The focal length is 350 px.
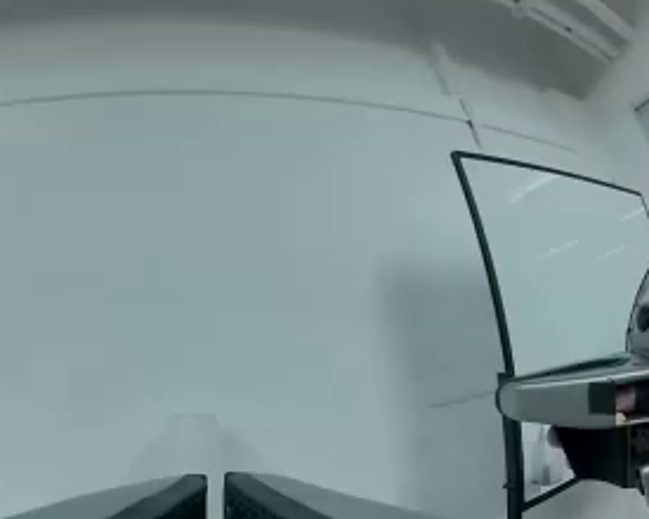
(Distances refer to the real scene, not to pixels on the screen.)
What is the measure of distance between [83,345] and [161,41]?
1.310 m

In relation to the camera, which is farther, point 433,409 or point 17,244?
point 433,409

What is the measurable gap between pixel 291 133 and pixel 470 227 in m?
0.810

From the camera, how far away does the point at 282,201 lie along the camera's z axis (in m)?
1.195

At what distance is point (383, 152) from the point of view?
146.4 centimetres

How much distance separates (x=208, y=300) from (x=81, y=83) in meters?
1.013

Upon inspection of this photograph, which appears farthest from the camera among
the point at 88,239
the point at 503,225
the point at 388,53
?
the point at 388,53

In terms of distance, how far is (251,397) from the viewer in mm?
924

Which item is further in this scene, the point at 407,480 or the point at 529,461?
the point at 407,480

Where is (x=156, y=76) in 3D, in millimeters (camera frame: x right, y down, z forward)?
(-620, -745, 1226)

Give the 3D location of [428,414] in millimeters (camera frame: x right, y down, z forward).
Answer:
(354, 491, 1121)

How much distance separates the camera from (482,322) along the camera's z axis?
1.342 metres

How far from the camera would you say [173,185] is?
42.16 inches

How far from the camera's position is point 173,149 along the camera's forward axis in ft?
3.672

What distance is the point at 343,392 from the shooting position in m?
1.035

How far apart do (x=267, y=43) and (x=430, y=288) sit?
126.3 centimetres

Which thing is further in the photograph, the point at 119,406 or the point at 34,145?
the point at 34,145

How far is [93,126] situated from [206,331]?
0.840 m

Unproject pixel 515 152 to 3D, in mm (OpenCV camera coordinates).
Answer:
(1012, -559, 1844)

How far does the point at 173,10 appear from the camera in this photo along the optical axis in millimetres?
1420

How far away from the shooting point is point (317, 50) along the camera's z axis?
1600mm

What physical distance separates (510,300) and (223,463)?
0.885 meters

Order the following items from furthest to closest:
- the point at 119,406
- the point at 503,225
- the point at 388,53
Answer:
the point at 388,53 → the point at 503,225 → the point at 119,406
